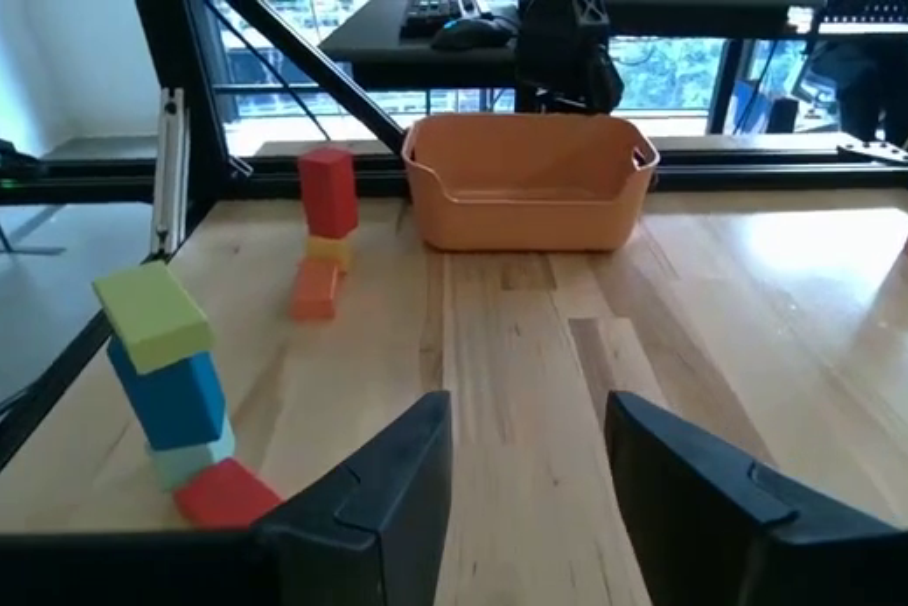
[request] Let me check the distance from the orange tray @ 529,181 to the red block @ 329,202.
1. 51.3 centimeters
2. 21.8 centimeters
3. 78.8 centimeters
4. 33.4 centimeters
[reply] 2
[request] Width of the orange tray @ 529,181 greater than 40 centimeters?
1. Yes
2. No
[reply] 2
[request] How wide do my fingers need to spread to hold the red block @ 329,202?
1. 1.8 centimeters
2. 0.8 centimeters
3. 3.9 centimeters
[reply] 3
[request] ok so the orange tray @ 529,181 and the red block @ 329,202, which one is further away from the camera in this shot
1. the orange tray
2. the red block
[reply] 1
